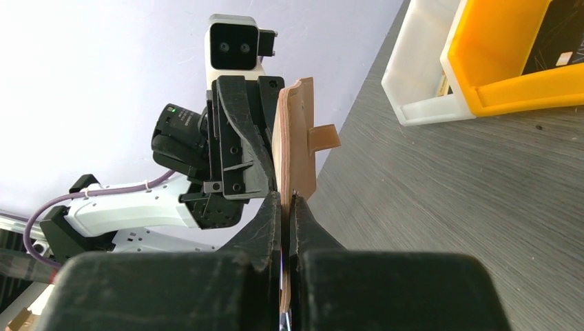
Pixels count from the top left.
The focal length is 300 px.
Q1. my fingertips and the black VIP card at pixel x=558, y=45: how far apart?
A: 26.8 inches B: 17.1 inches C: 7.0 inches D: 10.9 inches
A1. D

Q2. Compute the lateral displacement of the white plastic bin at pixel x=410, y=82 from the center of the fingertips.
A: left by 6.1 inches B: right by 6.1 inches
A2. B

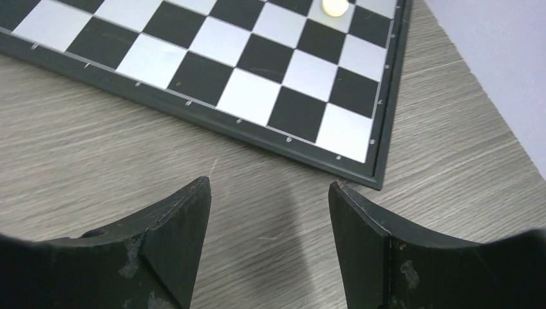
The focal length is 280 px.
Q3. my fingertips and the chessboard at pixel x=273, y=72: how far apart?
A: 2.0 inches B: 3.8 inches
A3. B

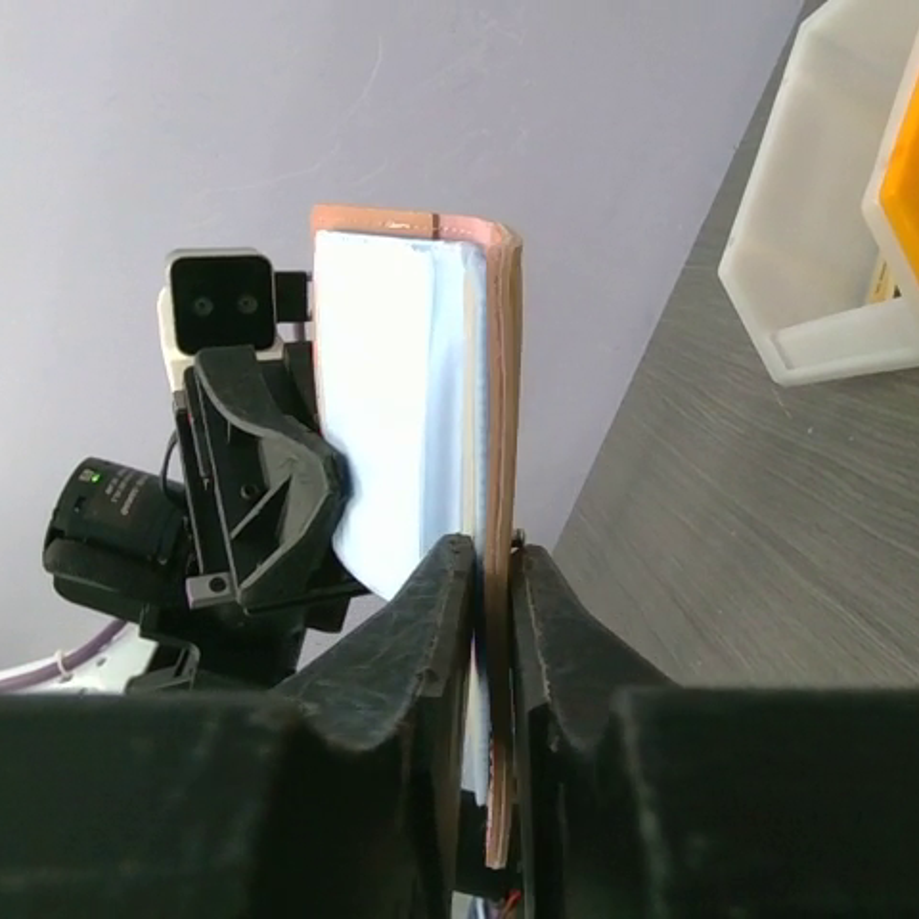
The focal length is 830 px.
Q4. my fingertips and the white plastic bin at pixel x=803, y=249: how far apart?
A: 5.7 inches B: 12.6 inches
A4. B

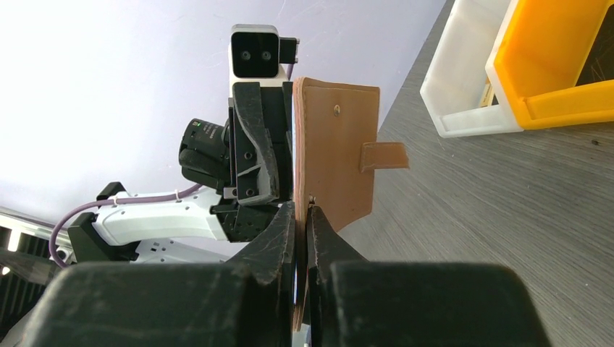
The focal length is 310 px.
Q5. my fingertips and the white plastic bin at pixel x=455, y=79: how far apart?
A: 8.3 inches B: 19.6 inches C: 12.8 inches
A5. C

